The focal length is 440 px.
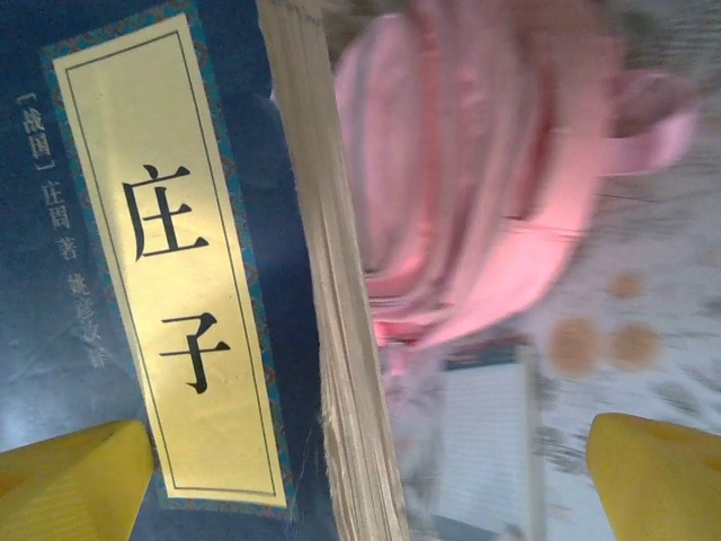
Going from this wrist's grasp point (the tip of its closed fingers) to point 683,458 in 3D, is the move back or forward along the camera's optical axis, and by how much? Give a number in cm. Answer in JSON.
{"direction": "back", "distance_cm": 2.3}

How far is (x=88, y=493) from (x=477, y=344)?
32.8 centimetres

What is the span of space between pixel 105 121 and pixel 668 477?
0.119 m

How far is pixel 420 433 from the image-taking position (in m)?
0.420

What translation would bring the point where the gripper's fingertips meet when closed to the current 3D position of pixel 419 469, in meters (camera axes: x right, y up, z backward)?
(0.051, -0.150, -0.315)

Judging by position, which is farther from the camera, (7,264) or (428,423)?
(428,423)

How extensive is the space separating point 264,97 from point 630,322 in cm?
26.4

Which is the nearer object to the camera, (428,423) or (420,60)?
(420,60)

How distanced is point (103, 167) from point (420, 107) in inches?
10.55

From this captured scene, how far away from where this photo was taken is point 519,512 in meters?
0.294

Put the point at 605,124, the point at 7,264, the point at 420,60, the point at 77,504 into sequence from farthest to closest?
the point at 420,60 > the point at 605,124 > the point at 7,264 > the point at 77,504

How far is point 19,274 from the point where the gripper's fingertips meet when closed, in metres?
0.083

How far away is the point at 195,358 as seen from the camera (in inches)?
3.49

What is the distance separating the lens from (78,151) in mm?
87

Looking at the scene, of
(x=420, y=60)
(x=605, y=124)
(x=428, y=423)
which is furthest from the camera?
(x=428, y=423)

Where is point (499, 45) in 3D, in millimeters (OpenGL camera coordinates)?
(86, 143, -278)

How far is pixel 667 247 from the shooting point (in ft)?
0.832

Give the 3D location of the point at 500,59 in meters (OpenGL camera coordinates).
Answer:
(0.086, 0.132, -0.273)

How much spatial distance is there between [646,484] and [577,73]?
25.8 cm

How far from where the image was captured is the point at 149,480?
94 millimetres

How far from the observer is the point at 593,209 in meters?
0.306

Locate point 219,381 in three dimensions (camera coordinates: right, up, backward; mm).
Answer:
(-29, -22, -88)

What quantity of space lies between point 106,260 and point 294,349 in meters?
0.043

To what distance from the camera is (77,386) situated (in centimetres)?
9.6

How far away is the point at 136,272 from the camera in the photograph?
0.290 feet

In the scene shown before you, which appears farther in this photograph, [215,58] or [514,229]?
[514,229]

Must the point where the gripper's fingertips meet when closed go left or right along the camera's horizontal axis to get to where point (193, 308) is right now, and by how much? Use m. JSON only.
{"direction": "left", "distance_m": 0.035}
